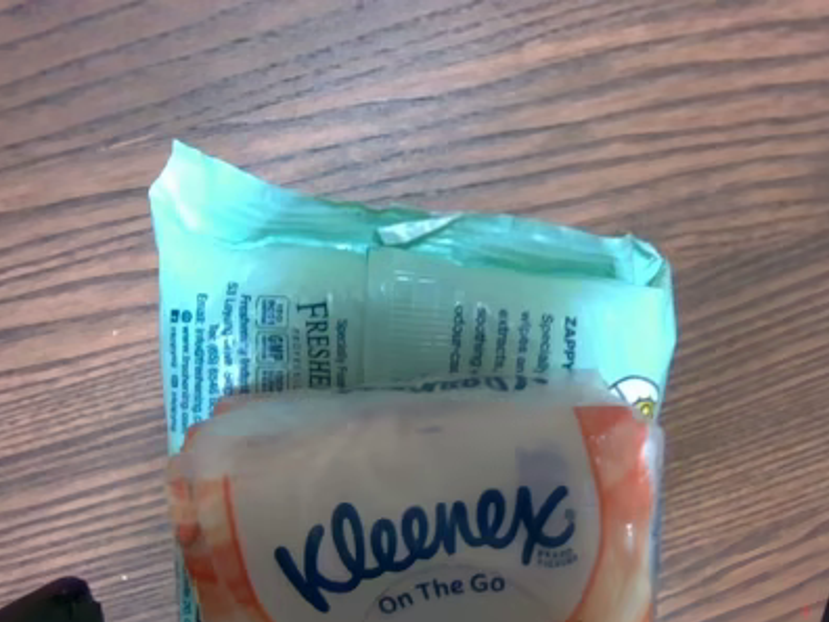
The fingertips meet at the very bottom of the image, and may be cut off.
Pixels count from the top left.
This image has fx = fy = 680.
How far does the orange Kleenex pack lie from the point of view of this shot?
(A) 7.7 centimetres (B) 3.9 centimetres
A

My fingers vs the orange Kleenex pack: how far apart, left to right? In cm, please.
Left: 0.3 centimetres.

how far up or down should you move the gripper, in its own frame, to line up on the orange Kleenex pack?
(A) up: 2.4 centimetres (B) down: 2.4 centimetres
A

